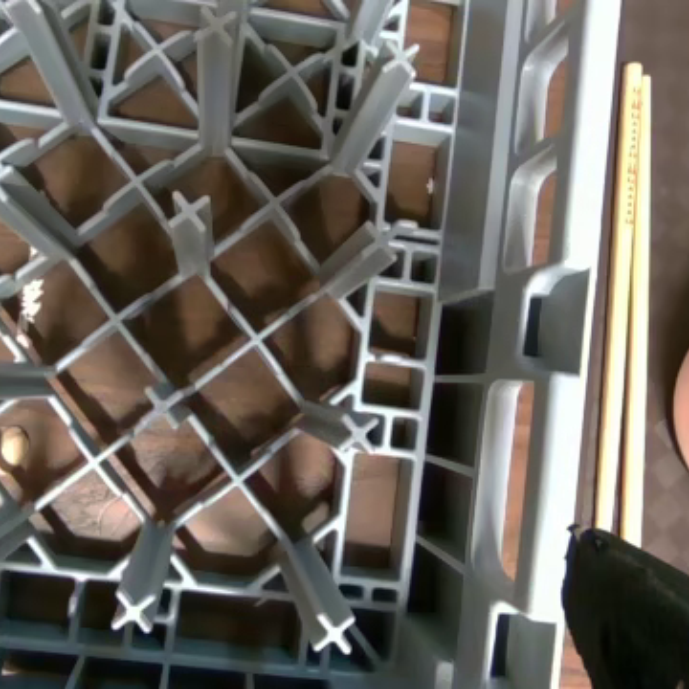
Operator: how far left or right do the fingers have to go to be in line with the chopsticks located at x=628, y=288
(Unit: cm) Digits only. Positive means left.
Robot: -15.6
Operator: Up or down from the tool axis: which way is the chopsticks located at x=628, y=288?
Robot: down
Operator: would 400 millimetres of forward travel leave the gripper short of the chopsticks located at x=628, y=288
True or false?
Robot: False
